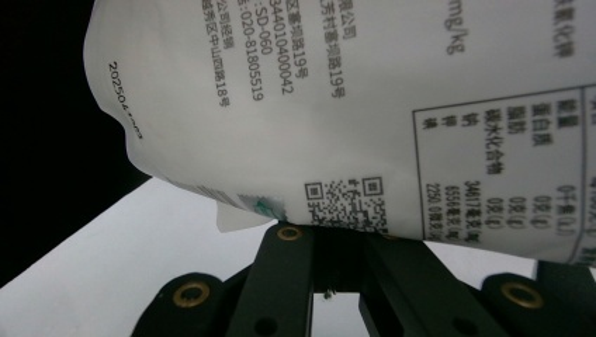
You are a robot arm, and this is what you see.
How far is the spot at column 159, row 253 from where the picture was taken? 263 millimeters
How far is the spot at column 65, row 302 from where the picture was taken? 261 millimeters
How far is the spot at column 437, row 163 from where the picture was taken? 66 millimeters
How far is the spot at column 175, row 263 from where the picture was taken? 246 millimeters
